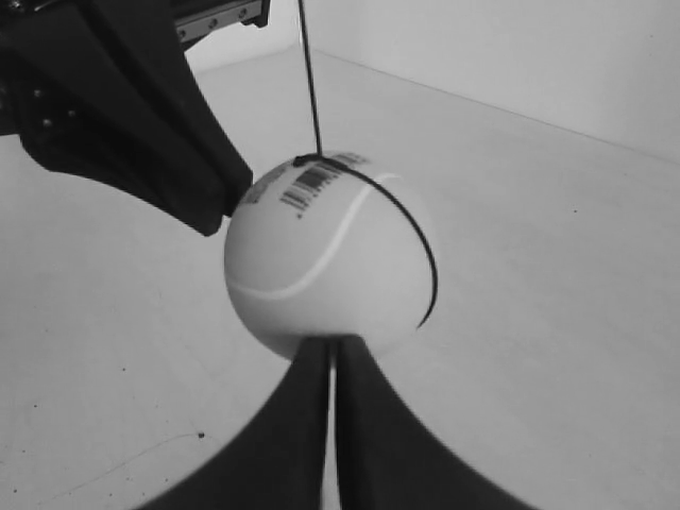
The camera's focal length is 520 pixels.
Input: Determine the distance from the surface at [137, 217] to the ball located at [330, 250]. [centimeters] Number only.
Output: 43.3
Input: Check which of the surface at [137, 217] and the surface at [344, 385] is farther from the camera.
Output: surface at [137, 217]
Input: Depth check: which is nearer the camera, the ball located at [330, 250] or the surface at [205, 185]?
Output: ball located at [330, 250]
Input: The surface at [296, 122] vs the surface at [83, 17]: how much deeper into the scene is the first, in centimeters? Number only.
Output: 54.5
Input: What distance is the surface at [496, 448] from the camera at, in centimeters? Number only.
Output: 26.6
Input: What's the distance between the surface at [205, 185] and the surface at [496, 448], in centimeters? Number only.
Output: 20.8
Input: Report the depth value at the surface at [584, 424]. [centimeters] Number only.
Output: 27.3
